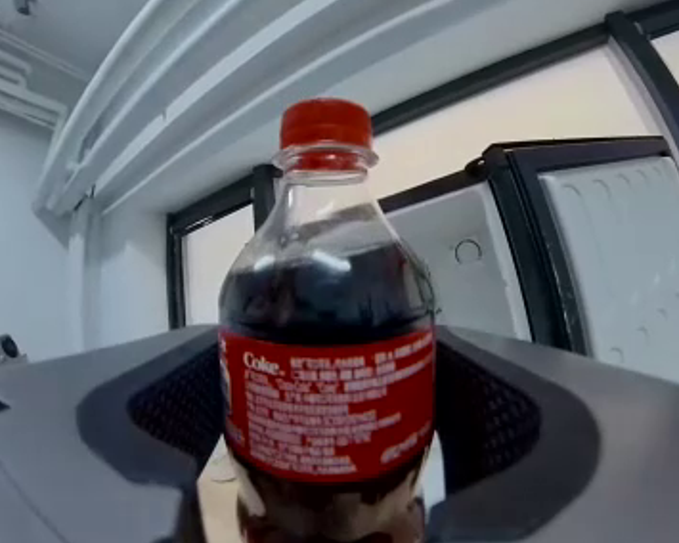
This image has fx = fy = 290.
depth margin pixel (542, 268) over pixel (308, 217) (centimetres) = 16.9
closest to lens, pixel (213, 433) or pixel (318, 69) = pixel (213, 433)
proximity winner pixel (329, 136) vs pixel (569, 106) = pixel (329, 136)
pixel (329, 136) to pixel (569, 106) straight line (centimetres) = 115.0
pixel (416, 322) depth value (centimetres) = 7.2
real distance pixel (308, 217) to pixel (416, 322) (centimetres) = 3.7
